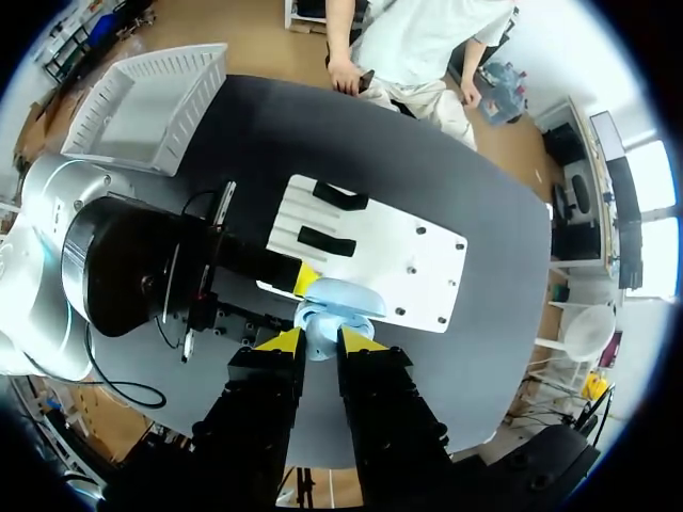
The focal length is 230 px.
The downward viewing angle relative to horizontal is 78°.
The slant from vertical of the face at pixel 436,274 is 90°.
